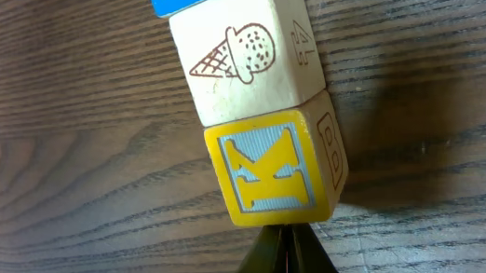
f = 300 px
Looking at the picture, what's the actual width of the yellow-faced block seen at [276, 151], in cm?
3.9 centimeters
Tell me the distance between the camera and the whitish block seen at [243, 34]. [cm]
7.3 centimeters
